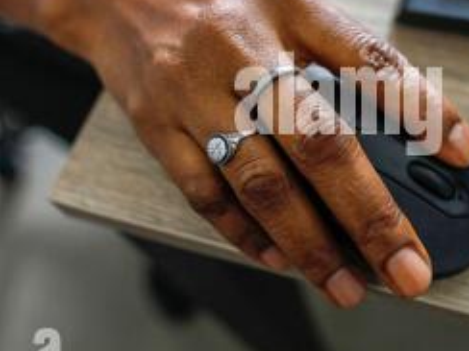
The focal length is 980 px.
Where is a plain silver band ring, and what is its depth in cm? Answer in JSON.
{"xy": [268, 83], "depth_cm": 32.1}
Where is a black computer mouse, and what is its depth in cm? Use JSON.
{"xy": [431, 190], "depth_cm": 32.4}
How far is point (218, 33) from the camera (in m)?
0.334
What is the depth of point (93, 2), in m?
0.372
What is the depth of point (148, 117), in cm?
33.5
